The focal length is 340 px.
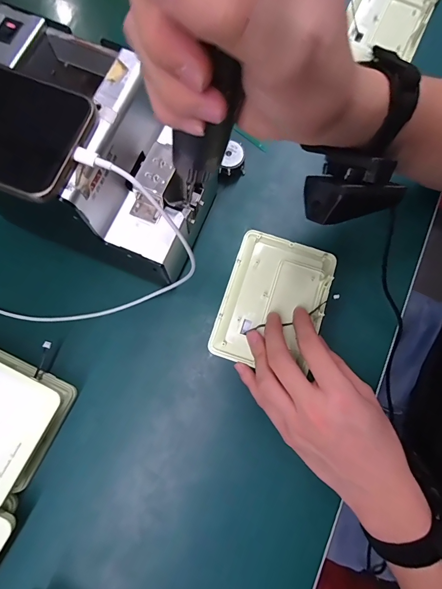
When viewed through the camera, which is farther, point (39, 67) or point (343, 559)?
point (343, 559)

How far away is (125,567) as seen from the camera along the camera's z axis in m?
0.293

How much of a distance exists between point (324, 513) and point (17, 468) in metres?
0.265

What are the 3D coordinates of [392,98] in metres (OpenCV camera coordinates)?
(0.097, -0.111, 0.193)

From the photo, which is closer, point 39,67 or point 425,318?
point 39,67

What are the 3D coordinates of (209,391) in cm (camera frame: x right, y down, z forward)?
(-1.1, 9.5, 33.3)

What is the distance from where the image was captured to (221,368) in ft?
1.107

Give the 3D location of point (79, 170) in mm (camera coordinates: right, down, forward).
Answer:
(-92, -81, 222)

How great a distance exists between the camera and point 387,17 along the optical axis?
0.423m

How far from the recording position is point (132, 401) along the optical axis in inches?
12.86

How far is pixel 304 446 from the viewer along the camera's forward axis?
0.962 feet

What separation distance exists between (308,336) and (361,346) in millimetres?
91

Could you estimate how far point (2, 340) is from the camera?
34.0cm

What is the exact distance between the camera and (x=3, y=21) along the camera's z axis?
0.246 metres

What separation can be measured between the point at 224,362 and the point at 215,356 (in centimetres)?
1.0

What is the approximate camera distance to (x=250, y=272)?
0.344 metres

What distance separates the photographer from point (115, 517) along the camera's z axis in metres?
0.304

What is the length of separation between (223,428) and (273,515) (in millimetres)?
86

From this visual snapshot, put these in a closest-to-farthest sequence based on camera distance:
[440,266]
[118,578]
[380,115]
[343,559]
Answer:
[380,115], [118,578], [343,559], [440,266]

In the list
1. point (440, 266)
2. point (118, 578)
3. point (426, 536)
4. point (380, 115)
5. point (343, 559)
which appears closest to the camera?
point (380, 115)

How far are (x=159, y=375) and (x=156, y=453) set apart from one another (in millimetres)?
70

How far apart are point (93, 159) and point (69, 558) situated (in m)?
0.331

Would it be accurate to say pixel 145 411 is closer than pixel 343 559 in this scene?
Yes
